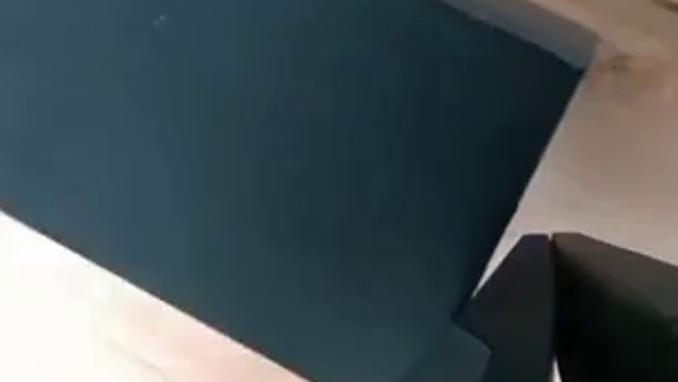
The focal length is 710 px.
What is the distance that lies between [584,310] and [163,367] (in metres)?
0.120

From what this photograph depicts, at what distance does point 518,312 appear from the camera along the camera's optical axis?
7.5cm

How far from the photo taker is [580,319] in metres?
0.083

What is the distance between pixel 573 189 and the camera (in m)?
0.115

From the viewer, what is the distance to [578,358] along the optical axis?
8.5 cm

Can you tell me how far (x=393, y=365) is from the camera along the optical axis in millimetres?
96

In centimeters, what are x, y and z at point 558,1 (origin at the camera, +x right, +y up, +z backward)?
(3.3, 2.9, -10.3)

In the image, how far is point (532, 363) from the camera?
6.5 cm

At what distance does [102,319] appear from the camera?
179 mm

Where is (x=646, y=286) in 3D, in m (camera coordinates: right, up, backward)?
(0.036, -0.011, -0.078)

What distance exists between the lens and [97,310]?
179mm

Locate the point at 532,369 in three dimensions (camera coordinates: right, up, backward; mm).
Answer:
(18, -16, -64)

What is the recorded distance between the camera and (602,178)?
111mm
